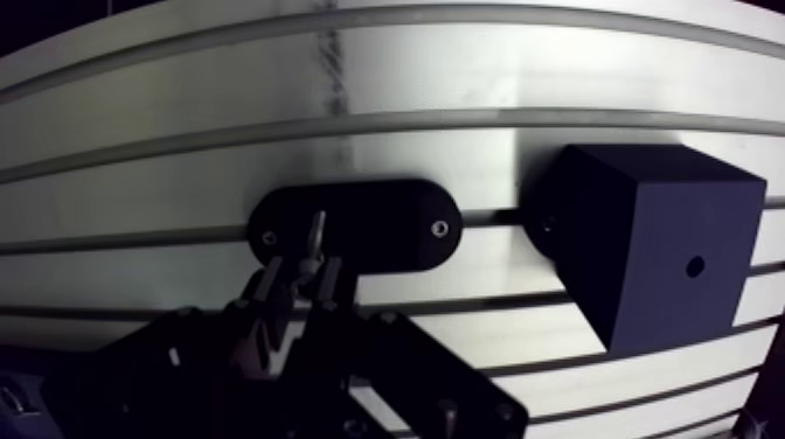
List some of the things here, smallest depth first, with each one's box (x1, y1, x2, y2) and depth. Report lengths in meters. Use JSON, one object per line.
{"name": "dark blue box", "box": [521, 145, 766, 354], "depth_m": 0.150}
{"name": "black oval plate", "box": [246, 180, 463, 274], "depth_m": 0.208}

